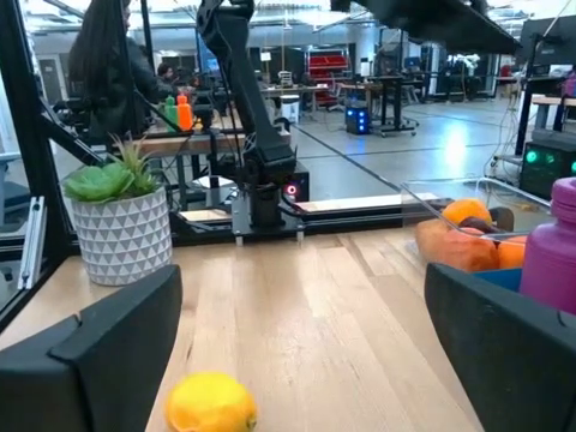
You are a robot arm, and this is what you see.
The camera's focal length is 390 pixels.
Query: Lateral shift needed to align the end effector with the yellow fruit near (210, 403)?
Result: 5.7 centimeters to the left
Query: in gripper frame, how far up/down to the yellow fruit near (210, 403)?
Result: 18.0 centimeters down
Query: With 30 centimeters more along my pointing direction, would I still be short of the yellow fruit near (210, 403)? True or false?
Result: False
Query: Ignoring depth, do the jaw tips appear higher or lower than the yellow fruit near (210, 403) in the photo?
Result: Higher
